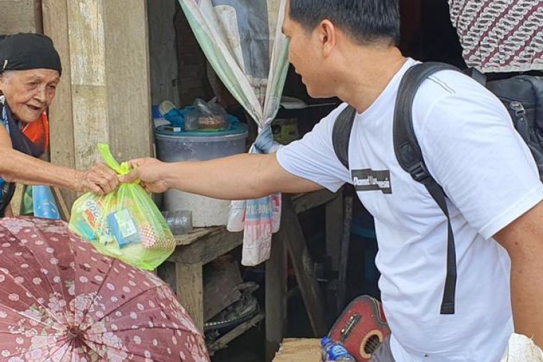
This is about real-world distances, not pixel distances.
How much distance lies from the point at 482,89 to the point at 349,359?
73.8 inches

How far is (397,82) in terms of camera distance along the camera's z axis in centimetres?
195

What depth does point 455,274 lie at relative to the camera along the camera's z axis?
1918mm

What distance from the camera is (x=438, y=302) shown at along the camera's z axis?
195 centimetres

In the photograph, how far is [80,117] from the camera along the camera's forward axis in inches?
147

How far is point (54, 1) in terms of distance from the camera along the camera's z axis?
12.1ft

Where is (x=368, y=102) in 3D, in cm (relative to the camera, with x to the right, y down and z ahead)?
(25, -21, 201)

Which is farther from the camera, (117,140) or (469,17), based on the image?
(117,140)

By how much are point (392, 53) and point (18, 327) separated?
1.61 meters

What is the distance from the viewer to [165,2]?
485 centimetres

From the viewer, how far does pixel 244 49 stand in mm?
3396

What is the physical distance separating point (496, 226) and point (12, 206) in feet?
9.76

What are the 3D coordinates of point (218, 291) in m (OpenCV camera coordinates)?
(-0.31, 0.64, 4.46)

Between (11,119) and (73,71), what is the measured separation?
29.3 inches

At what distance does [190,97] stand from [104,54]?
4.87ft

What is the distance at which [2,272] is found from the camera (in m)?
2.75

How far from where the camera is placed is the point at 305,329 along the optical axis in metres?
5.65

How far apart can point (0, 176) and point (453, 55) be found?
532 cm

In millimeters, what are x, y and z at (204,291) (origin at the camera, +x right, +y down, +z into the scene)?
(-383, 627, 4348)

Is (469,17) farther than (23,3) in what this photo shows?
No

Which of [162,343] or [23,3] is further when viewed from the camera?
[23,3]
